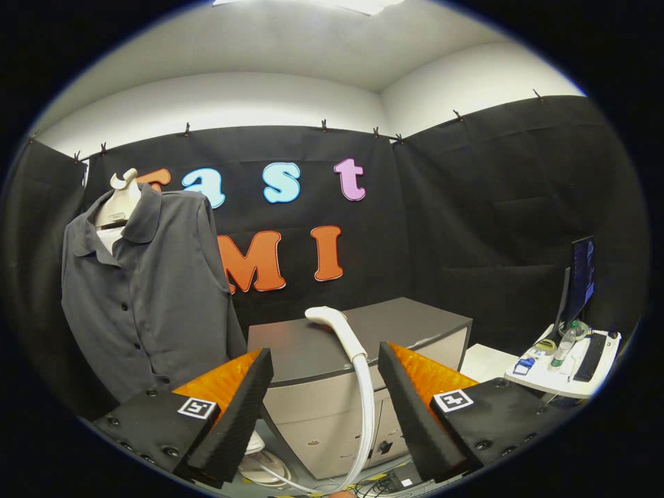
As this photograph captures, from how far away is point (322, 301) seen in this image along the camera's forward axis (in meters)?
1.28

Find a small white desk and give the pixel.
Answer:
[549,379]

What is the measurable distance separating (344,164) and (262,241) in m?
0.78

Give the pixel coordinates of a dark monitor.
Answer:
(580, 277)

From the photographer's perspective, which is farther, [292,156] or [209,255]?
[292,156]

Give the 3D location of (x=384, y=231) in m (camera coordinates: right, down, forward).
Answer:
(0.354, -0.137, 1.482)

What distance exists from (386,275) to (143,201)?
1399 millimetres

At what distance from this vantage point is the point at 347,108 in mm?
1647

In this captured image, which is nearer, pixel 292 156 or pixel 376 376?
pixel 376 376

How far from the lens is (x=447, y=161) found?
1.18m

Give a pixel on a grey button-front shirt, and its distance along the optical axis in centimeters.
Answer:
(151, 297), 34.6 centimeters

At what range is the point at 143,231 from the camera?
35.1cm

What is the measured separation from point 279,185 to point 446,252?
1.07 m

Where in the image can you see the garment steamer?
[337, 327]

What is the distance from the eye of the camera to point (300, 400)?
356 millimetres

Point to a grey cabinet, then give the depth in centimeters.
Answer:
(400,326), 55.0 centimeters

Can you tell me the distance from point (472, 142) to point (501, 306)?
106.6 centimetres

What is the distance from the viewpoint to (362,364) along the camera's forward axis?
36.7 cm

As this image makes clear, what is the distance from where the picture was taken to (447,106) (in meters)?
1.20

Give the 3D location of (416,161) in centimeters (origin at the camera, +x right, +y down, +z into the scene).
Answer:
(59.2, -70.2, 139.4)

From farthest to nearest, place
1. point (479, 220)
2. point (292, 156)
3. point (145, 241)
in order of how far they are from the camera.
point (292, 156), point (479, 220), point (145, 241)

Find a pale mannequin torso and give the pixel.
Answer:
(118, 205)

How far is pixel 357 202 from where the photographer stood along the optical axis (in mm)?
1420
